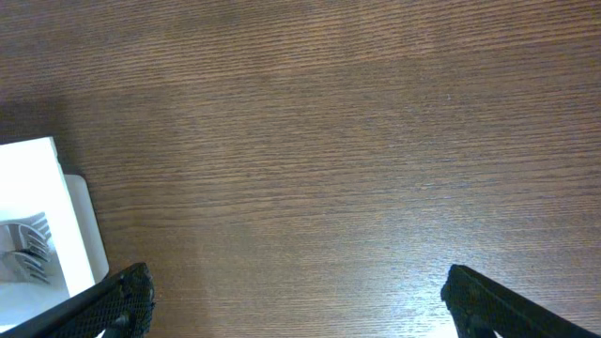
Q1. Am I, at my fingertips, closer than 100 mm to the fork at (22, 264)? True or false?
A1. False

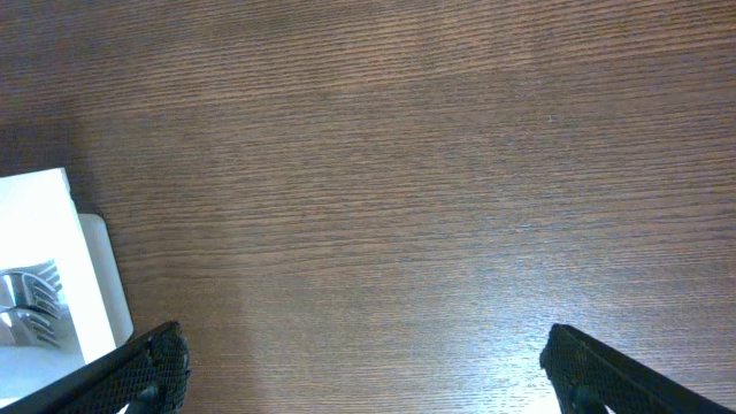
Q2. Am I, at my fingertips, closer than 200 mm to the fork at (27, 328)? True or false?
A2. False

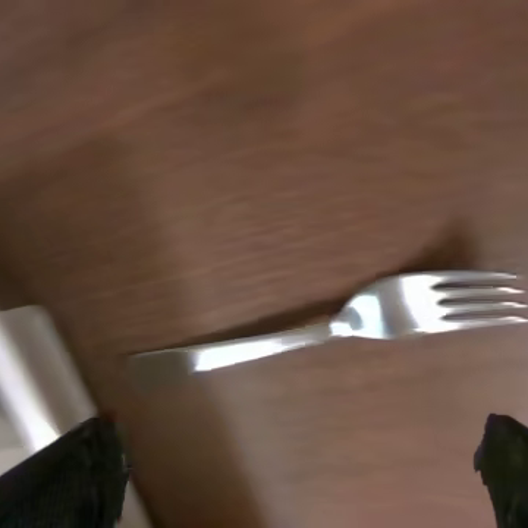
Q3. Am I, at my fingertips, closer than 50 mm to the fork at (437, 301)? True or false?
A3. False

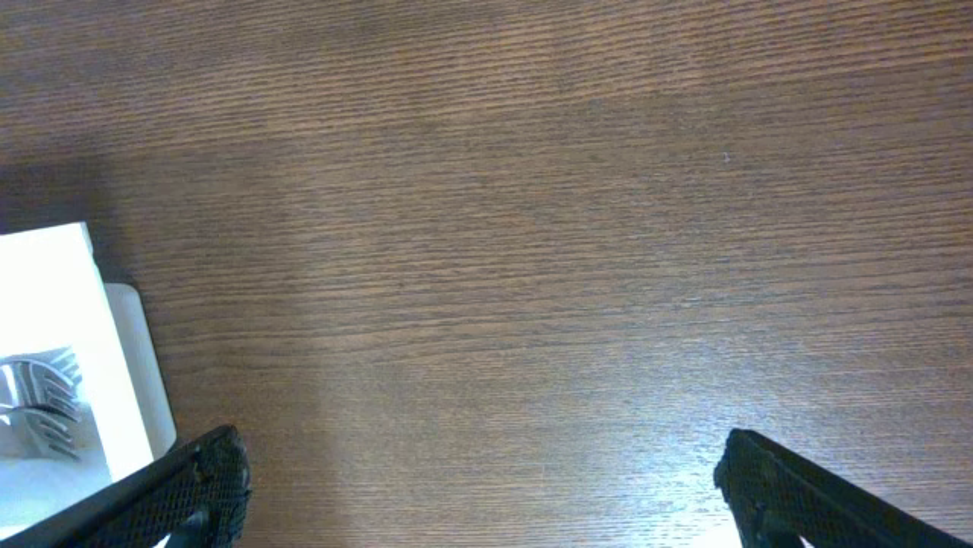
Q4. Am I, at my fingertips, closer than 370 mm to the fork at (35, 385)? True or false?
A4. True

